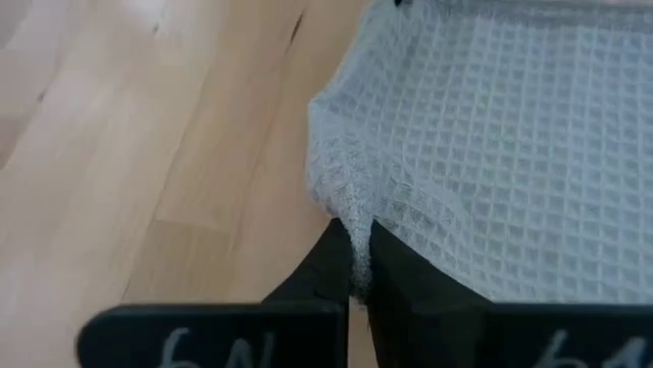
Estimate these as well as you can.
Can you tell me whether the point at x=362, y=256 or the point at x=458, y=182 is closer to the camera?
It looks like the point at x=362, y=256 is nearer.
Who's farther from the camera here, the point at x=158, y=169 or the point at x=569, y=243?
It would be the point at x=158, y=169.
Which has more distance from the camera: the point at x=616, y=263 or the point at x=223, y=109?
Looks like the point at x=223, y=109.
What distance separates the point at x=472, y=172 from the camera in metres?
The camera is 0.144 metres from the point at x=472, y=172.
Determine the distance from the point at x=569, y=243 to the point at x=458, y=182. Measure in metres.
The distance is about 0.048 metres.
